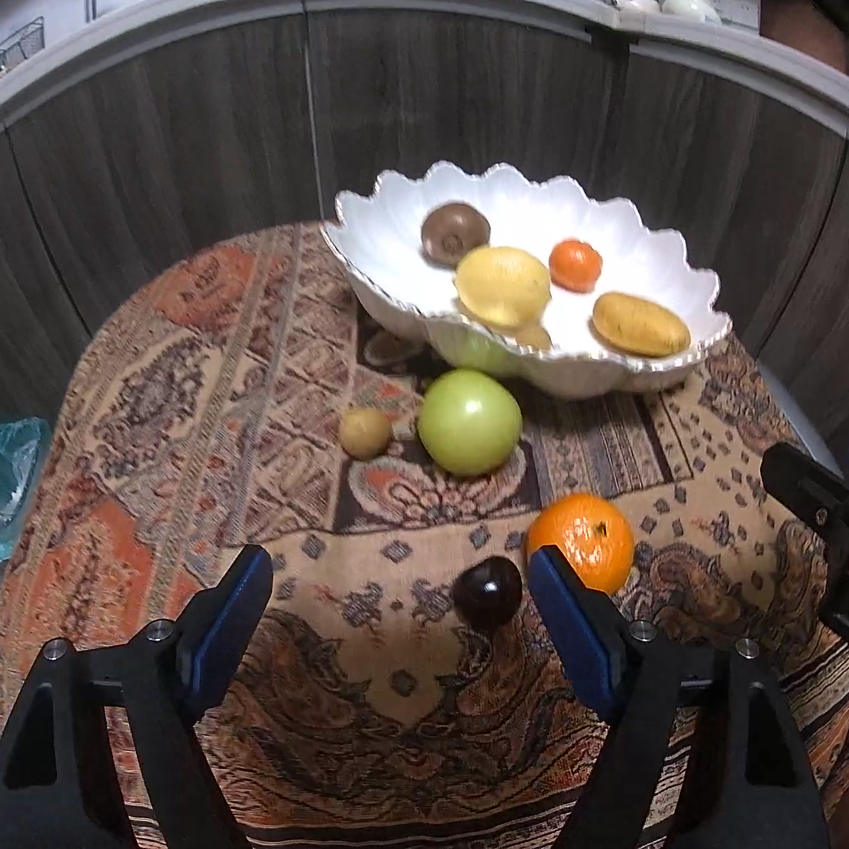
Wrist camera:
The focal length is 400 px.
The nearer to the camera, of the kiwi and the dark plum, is the dark plum.
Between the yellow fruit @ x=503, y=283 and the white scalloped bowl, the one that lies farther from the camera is the yellow fruit.
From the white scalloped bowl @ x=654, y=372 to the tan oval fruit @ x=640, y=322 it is 6.6 cm.
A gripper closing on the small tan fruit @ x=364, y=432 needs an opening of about 2.6 cm.
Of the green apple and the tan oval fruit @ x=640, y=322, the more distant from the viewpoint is the tan oval fruit.
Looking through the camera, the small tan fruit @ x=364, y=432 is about 18.9 cm away.
